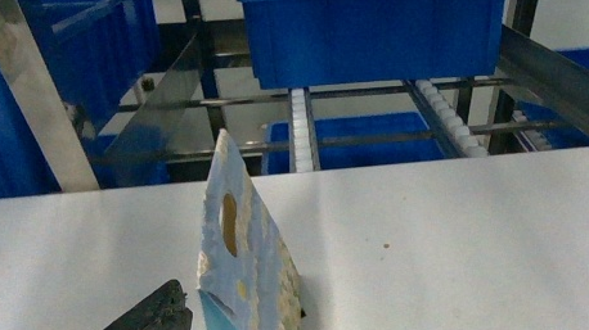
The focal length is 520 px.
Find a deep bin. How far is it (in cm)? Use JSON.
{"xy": [428, 43], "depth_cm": 90.0}
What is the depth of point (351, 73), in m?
0.919
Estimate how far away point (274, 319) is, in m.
0.324
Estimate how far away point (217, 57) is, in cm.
116.2
